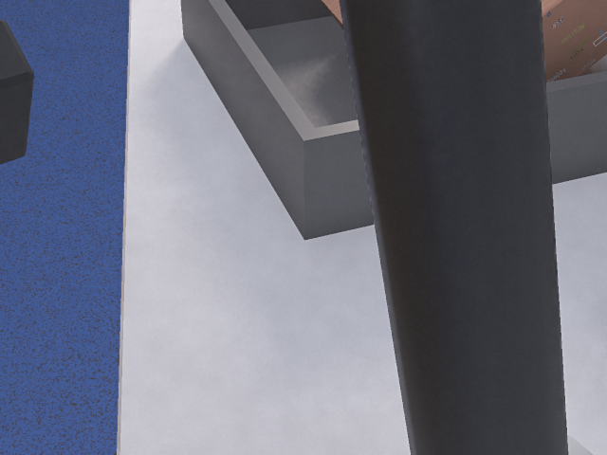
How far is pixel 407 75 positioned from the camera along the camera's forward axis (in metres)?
0.259

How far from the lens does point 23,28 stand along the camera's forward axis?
2.999 meters

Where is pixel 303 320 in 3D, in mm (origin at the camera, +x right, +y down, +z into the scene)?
(0, 54, 638)

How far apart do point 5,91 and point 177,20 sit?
1.826 feet

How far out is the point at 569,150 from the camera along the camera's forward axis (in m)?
0.735

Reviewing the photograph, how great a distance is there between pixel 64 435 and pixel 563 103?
1.307 metres

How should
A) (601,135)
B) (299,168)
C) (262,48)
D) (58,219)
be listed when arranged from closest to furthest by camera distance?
(299,168) < (601,135) < (262,48) < (58,219)

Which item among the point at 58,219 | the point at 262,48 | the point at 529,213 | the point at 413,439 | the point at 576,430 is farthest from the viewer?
the point at 58,219

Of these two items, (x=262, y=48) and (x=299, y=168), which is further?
(x=262, y=48)

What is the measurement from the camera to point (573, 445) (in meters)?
0.372

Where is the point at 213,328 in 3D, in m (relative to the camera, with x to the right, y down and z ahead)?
(-0.052, 0.058, 0.633)

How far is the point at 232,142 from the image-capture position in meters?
0.793

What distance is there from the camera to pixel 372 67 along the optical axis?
26.5cm

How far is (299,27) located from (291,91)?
0.108 meters

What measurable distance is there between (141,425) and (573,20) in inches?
15.06

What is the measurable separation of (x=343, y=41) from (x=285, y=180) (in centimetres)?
24.1

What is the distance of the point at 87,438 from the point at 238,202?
3.850 feet

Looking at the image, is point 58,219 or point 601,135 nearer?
point 601,135

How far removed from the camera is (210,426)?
0.573 m

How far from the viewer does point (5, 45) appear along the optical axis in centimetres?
41.5

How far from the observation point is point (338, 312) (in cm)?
64.4

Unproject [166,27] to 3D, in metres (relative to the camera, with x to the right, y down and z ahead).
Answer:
(-0.118, -0.172, 0.942)

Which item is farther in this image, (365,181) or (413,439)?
(365,181)
